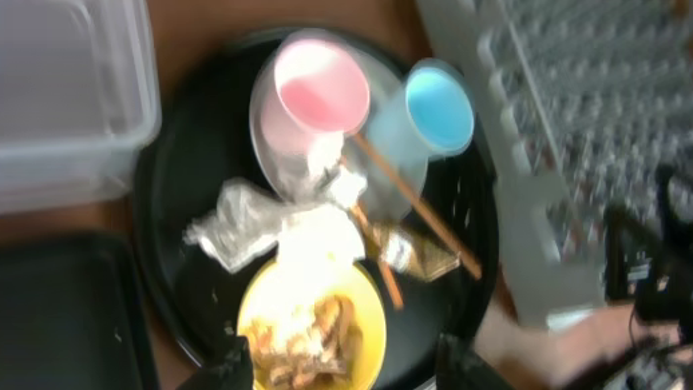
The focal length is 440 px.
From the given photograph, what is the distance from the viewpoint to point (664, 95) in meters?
0.651

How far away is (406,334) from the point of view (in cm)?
41.1

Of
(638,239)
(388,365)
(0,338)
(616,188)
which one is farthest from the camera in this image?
(616,188)

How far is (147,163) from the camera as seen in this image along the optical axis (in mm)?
332

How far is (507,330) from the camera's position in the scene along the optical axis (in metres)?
0.477

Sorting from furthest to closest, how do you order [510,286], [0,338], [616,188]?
[616,188] → [510,286] → [0,338]

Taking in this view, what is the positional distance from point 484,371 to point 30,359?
0.315 meters

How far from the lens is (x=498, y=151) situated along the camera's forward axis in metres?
0.476

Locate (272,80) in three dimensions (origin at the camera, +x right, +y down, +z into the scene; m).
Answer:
(-0.054, -0.083, 0.318)

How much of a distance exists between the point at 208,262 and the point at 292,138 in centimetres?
11.9

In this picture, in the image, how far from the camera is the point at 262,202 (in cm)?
35.0

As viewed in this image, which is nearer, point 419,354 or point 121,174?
point 121,174

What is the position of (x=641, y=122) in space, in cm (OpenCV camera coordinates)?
(42.6, -10.5, 62.3)

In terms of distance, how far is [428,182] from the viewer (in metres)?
0.470

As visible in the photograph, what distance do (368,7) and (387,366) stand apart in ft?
1.268

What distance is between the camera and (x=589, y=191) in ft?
1.817

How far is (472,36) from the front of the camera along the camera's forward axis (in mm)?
481

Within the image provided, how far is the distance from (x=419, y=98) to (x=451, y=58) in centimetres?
13.4

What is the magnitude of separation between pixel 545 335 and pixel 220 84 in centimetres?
44.8

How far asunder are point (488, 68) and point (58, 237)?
429 millimetres

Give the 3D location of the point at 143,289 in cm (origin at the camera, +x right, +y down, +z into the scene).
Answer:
(-14.5, 6.8, 30.9)

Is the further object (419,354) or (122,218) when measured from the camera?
(419,354)

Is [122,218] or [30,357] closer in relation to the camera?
[30,357]
